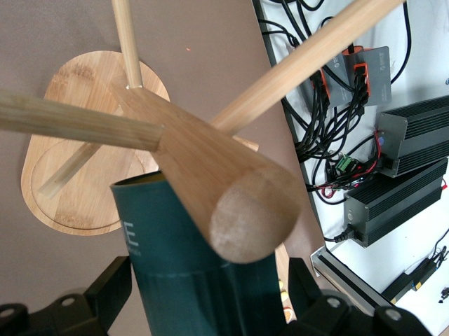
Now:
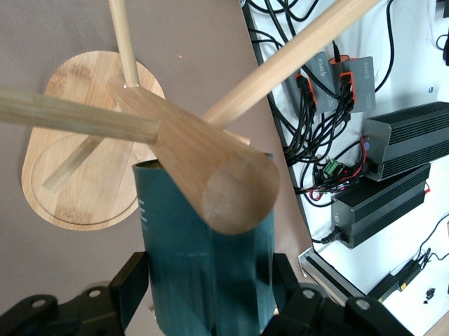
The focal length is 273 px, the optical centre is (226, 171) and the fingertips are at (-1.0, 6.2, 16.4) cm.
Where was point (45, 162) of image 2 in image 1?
[45, 165]
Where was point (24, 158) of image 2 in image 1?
[24, 160]
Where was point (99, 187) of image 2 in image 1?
[100, 191]
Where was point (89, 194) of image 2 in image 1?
[90, 198]
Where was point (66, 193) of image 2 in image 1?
[66, 197]
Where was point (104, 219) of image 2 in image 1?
[106, 224]
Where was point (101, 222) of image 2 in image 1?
[102, 226]
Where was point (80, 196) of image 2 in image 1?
[81, 200]
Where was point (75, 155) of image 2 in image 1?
[74, 159]
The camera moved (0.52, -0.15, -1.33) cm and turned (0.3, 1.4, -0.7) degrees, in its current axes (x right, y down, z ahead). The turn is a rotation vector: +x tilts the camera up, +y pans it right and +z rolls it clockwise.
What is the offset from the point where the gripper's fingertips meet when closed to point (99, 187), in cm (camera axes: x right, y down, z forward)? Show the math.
In image 1: (100, 191)
Lens distortion: small
With the camera's turn undone = (100, 191) rotated by (-0.3, -1.4, 0.7) degrees = (92, 191)
Disparity in x = 92 - 99 = -7 px, too small to triangulate
Depth by eye ≈ 33.4 cm
Right of the camera ≈ -15.7 cm
Down from the camera ≈ 2.1 cm
From the fingertips = (right, down, depth) - fingertips = (-15.7, 2.1, 33.4) - (-1.0, 6.2, 16.4) = (-14.7, -4.1, 17.0) cm
Would closing now pinch that exact spot? no
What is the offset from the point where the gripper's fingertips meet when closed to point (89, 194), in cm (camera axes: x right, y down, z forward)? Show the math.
In image 1: (90, 198)
Lens distortion: small
With the camera's turn undone = (90, 198) rotated by (-0.3, -1.4, 0.7) degrees = (81, 198)
Disparity in x = 81 - 89 = -8 px, too small to triangulate
Depth by eye ≈ 33.1 cm
Right of the camera ≈ -16.8 cm
Down from the camera ≈ 2.9 cm
From the fingertips = (right, down, depth) - fingertips = (-16.8, 2.9, 33.1) - (-1.0, 6.2, 16.4) = (-15.8, -3.3, 16.7) cm
Would closing now pinch that exact spot? no
